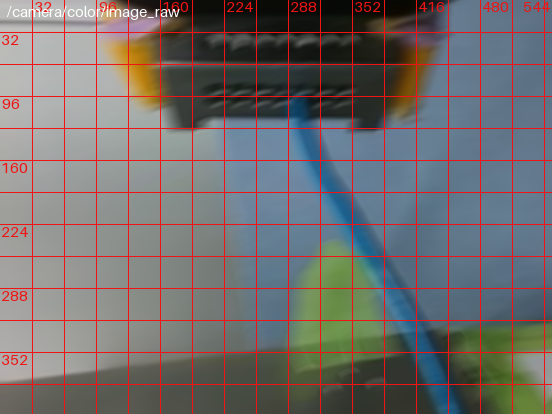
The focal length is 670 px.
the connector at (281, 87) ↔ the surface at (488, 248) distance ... 564 mm.
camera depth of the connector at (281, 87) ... 117 mm.
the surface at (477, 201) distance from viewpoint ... 661 mm.
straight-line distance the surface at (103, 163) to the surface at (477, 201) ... 379 mm.
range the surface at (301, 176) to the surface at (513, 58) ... 273 mm.
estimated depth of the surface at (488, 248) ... 639 mm.
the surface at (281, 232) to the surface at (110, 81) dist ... 261 mm.
